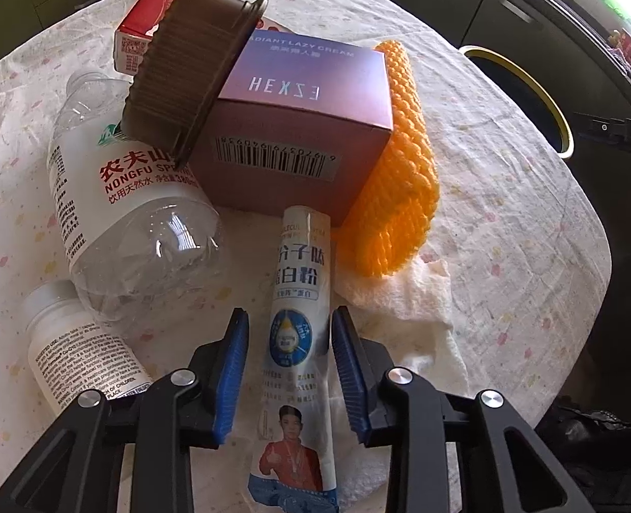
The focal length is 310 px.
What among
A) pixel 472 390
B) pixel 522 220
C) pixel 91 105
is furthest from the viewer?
pixel 522 220

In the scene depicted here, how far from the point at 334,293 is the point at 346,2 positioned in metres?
0.335

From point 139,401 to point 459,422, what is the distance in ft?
0.288

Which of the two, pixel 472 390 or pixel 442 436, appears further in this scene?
pixel 472 390

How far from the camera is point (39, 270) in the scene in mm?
127

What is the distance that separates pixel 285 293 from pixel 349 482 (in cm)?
7.8

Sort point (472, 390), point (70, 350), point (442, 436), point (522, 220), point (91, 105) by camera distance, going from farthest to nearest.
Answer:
point (522, 220) > point (472, 390) > point (91, 105) > point (70, 350) > point (442, 436)

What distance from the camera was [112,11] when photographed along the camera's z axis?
0.203 metres

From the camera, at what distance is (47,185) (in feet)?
0.473

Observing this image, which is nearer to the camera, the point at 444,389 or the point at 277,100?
the point at 277,100

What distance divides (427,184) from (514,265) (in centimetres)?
13.2

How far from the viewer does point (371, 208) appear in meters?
0.120

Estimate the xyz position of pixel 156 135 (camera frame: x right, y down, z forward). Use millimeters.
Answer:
(-51, -40, 88)

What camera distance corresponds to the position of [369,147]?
0.341ft

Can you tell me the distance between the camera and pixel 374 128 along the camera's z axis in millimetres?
96

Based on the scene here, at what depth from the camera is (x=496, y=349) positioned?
0.515ft

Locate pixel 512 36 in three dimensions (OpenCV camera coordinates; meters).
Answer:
(0.508, -0.525, 0.513)

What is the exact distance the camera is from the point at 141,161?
0.099 m

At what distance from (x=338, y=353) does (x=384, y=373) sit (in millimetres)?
23

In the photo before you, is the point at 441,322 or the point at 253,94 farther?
the point at 441,322

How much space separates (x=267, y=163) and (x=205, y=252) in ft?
0.139

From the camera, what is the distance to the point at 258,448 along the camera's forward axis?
0.331 ft

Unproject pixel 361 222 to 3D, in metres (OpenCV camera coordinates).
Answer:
(0.019, -0.014, 0.131)
